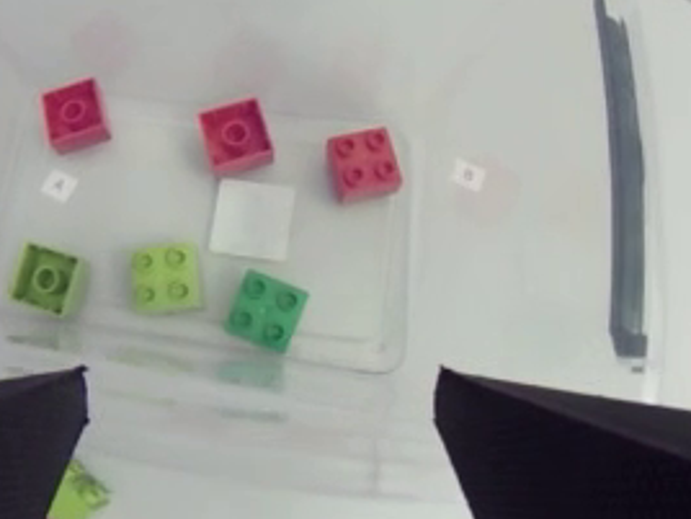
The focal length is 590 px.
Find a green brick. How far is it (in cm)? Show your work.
Pixel: (266, 313)
Opposite edges: (236, 300), (296, 324)
Size in the image = √((296 − 236)² + (324 − 300)²) = 65 px
Physical size ≈ 3.1 cm
Distance = focal length × physical size ÷ size in the image = 590 × 3.1 ÷ 65 = 28.1 cm
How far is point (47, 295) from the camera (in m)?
0.279
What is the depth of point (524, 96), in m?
0.213
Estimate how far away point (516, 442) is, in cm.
7.7
